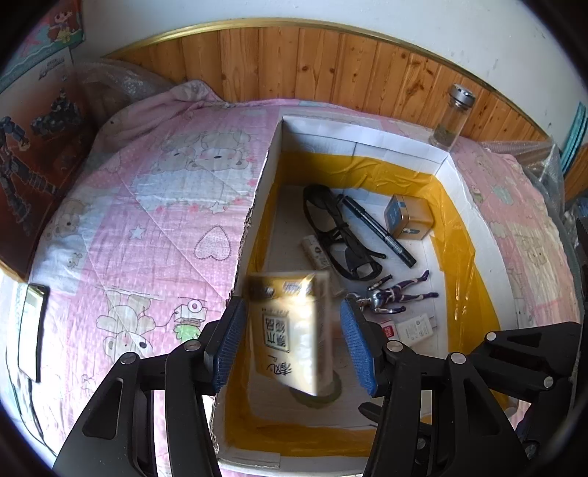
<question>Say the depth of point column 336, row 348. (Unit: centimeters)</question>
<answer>21.7 centimeters.</answer>
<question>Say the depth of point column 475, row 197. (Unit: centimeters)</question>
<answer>37.2 centimeters.</answer>
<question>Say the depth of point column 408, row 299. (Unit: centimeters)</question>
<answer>24.0 centimeters.</answer>
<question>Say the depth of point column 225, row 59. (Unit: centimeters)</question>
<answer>38.5 centimeters.</answer>
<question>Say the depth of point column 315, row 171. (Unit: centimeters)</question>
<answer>28.5 centimeters.</answer>
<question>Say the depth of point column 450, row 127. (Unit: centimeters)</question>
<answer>40.4 centimeters.</answer>
